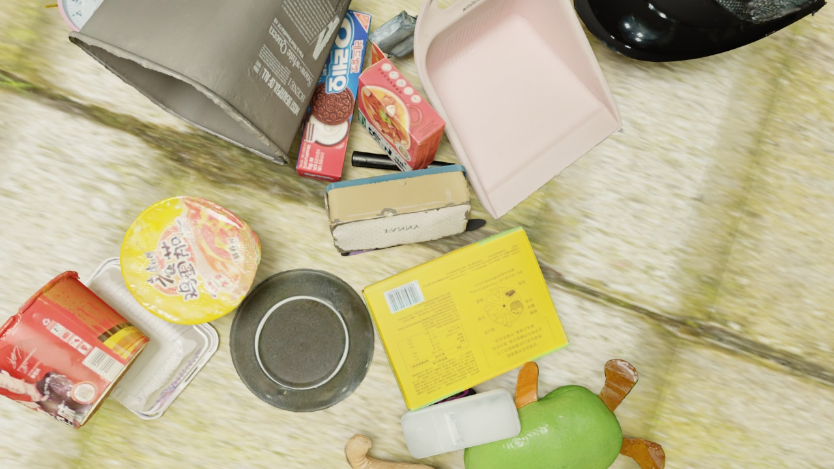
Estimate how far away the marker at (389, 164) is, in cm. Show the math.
Edge pixels: (353, 151), (454, 164)
Actual size across the line of sight ≈ 12.9 cm
Size in pixels = √((454 − 353)² + (164 − 151)²) = 102 px
Focal length ≈ 600 px
Depth = focal length × actual size ÷ size in pixels = 600 × 12.9 ÷ 102 = 75.9 cm
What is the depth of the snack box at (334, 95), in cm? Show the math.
Edge pixels: (350, 10), (317, 178)
Actual size across the line of sight ≈ 21.0 cm
Size in pixels = √((350 − 317)² + (178 − 10)²) = 171 px
Depth = focal length × actual size ÷ size in pixels = 600 × 21.0 ÷ 171 = 73.7 cm
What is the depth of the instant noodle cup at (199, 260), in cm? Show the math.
Edge pixels: (119, 258), (261, 258)
Actual size across the line of sight ≈ 16.1 cm
Size in pixels = 261 − 119 = 142 px
Depth = focal length × actual size ÷ size in pixels = 600 × 16.1 ÷ 142 = 68.0 cm
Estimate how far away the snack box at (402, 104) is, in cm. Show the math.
Edge pixels: (369, 42), (422, 168)
Actual size across the line of sight ≈ 16.0 cm
Size in pixels = √((422 − 369)² + (168 − 42)²) = 137 px
Depth = focal length × actual size ÷ size in pixels = 600 × 16.0 ÷ 137 = 70.1 cm
